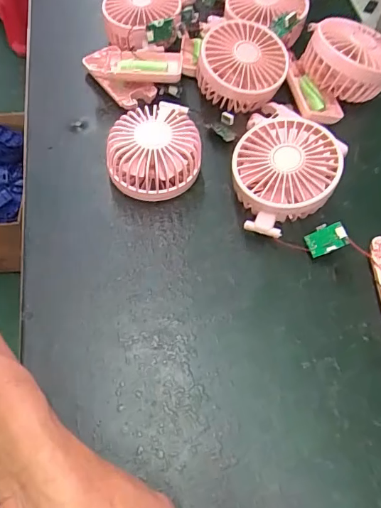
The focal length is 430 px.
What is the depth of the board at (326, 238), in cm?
35.9
